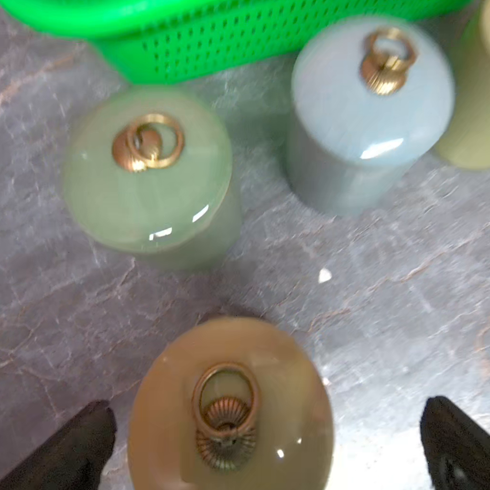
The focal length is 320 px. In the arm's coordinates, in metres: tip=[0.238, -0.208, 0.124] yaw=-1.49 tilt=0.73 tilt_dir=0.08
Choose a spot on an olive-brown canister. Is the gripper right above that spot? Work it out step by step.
Olive-brown canister: pixel (228, 424)
Where the gripper would land: (267, 397)
Gap right in the picture: about -0.013 m
Gap up in the picture: about -0.007 m
Picture right, in the arm's axes = (cos(yaw), sin(yaw)) = (cos(-1.49), sin(-1.49)) = (0.081, -0.997)
Picture up, in the arm's axes = (-sin(yaw), cos(yaw)) = (0.997, 0.081)
Move = gap right * picture right + gap up * picture up = -0.013 * (0.081, -0.997) + (-0.007) * (0.997, 0.081) = (-0.008, 0.012) m
New position = tip + move = (0.238, -0.208) + (-0.008, 0.012) = (0.230, -0.196) m
Distance to move = sqrt((-0.008)^2 + 0.012^2) = 0.014 m
Lined up (within 0.02 m)? 0.014 < 0.02, so yes
